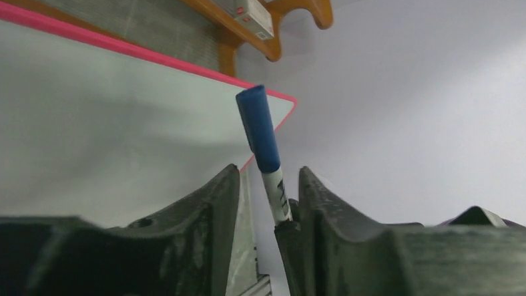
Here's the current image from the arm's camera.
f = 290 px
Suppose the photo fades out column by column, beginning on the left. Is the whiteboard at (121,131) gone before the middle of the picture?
yes
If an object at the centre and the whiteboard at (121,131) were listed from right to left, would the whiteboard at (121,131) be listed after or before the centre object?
after
